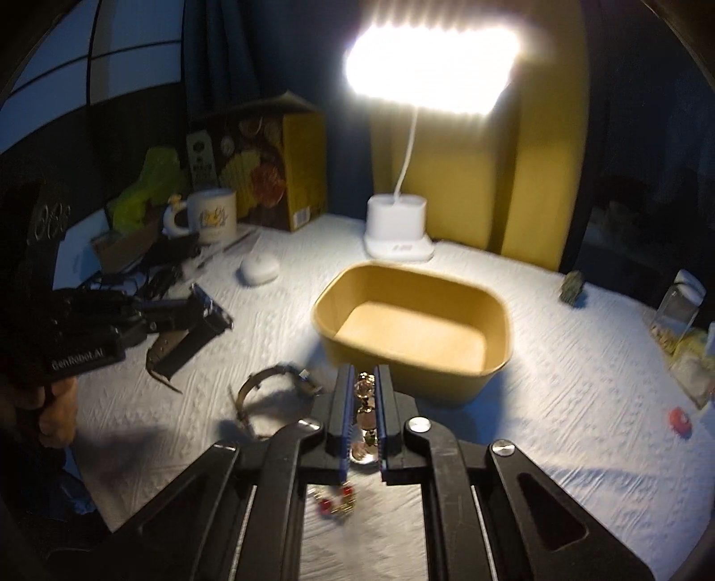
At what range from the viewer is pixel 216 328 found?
0.475 ft

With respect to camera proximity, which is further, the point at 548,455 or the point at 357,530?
the point at 548,455

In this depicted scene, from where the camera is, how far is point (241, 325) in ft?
0.948

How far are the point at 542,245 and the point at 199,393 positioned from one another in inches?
19.62

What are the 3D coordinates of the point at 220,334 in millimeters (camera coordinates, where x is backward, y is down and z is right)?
(-147, 21, -84)

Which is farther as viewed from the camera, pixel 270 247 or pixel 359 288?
pixel 270 247

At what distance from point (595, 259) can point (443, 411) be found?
504 mm

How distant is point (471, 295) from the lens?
10.26 inches

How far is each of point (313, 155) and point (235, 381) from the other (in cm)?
40.6

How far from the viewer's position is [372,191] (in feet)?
1.697

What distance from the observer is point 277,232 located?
0.479 metres

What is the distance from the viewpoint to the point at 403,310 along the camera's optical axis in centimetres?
30.1

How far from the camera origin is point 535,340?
26.4 centimetres

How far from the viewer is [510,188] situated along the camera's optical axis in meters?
0.363

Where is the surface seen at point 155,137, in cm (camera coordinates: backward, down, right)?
(-40.4, -36.4, -46.6)

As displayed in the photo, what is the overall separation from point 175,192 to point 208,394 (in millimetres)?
511

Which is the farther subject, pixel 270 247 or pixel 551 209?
pixel 270 247

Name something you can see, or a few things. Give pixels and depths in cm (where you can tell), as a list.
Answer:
- dark watch (179,353): 14.1 cm
- gold bead bracelet (365,402)
- tan box (414,322): 28.6 cm
- white cloth (559,425): 17.8 cm
